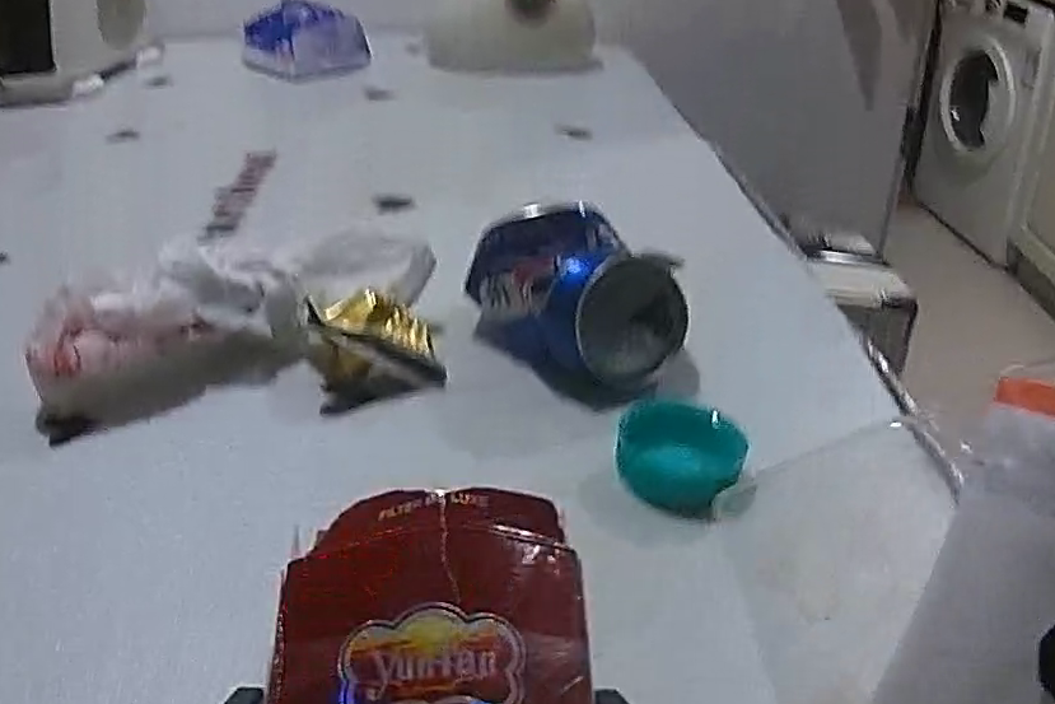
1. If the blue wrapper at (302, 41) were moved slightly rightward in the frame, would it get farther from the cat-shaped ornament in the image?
no
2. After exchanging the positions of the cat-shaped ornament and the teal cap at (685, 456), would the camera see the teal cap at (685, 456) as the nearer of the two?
no
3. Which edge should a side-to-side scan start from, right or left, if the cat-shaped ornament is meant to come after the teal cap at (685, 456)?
right
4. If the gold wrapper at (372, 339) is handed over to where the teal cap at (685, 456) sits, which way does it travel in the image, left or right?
right
